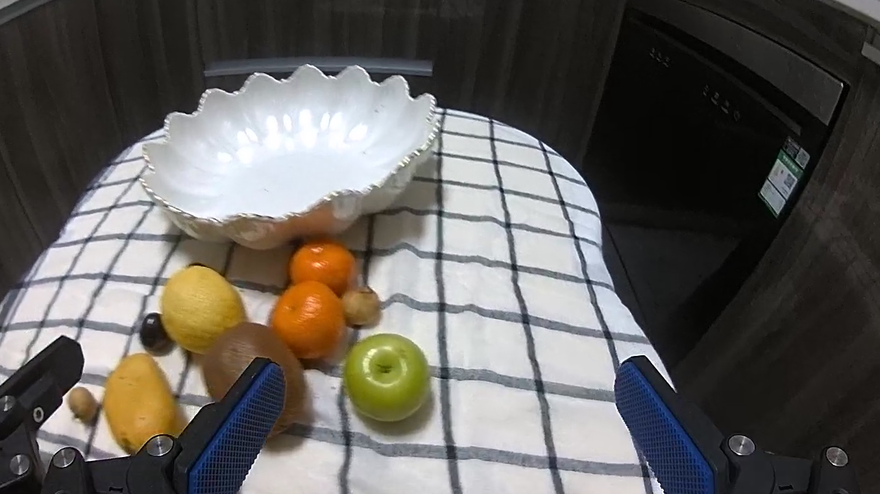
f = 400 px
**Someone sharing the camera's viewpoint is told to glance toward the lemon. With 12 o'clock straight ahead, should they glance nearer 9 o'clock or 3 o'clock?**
9 o'clock

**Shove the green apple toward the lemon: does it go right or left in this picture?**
left

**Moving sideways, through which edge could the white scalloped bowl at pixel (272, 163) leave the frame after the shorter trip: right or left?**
left

